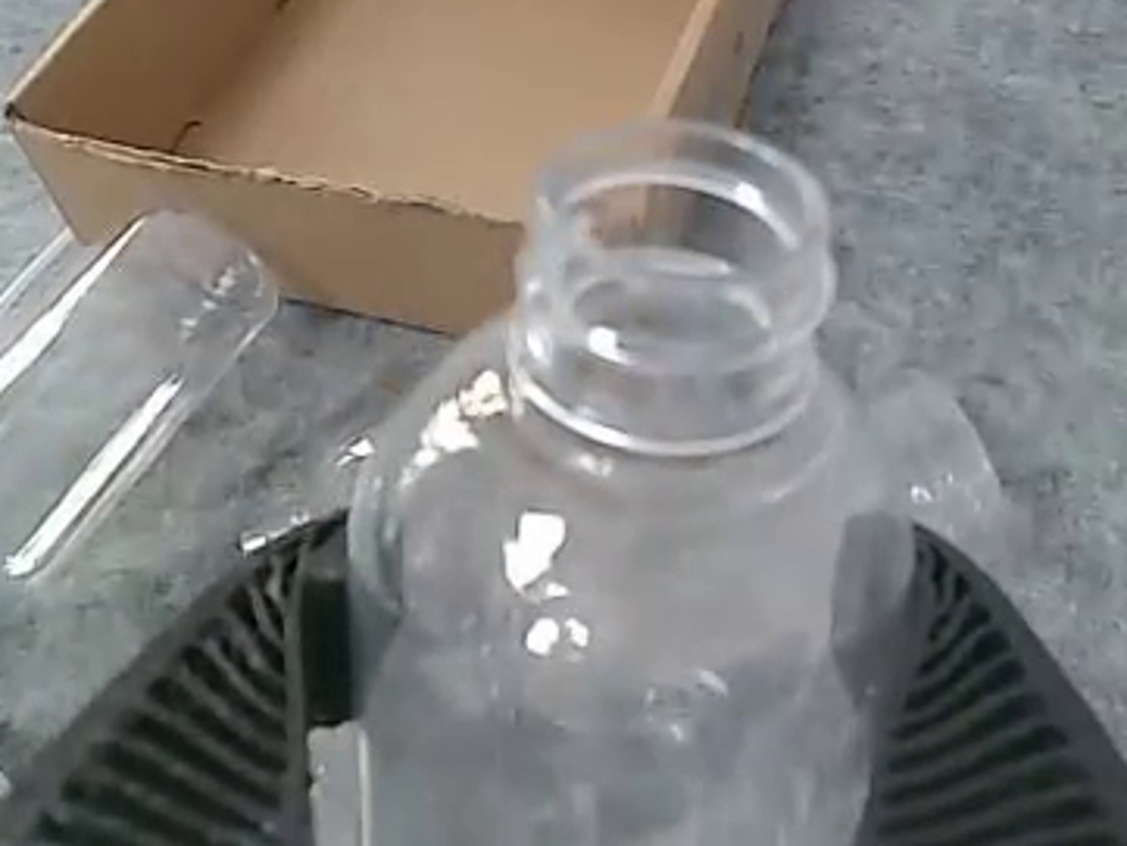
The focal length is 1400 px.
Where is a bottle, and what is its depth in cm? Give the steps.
Location: (622, 554)
Edge pixels: (352, 564), (904, 588)
Apparent span = √((904 − 352)² + (588 − 564)²) = 553 px
Actual span ≈ 4.6 cm
Distance from the camera = focal length × actual span / apparent span = 1400 × 4.6 / 553 = 11.6 cm
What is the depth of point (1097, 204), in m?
0.356
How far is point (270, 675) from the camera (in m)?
0.105
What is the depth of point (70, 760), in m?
0.090
